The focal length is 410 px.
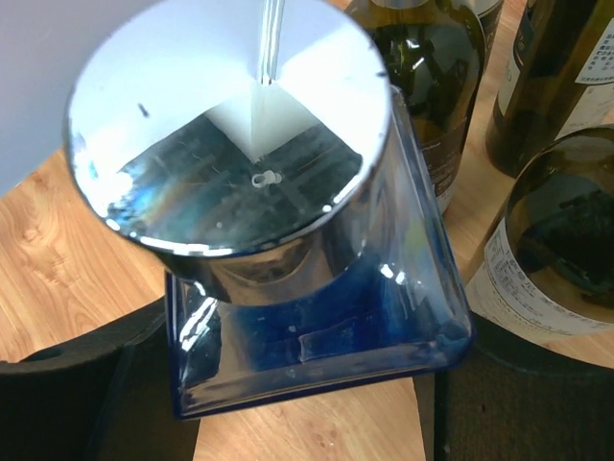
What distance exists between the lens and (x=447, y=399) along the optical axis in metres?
0.092

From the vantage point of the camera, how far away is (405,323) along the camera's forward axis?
7.9 centimetres

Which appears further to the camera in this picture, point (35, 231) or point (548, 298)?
point (35, 231)

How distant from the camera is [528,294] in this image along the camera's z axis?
16.4 cm

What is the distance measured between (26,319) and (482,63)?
446mm

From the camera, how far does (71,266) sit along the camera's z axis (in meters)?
0.417

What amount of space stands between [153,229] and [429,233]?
53 mm

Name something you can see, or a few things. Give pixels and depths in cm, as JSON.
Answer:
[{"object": "chrome cap", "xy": [225, 126], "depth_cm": 5.8}]

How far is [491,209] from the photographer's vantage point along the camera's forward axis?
1.114 feet

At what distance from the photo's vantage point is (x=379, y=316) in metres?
0.079

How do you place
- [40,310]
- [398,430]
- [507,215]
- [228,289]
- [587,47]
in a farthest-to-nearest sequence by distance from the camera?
1. [40,310]
2. [398,430]
3. [587,47]
4. [507,215]
5. [228,289]

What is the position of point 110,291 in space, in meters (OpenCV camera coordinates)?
(-0.184, 0.057, 0.398)

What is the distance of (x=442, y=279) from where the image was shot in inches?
3.19

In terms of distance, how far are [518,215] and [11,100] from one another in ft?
1.676

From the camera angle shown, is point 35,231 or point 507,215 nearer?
point 507,215

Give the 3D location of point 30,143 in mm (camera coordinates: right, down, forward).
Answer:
(-318, -100, 489)

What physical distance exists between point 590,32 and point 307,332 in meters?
0.214

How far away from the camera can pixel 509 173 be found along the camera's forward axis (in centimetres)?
34.0
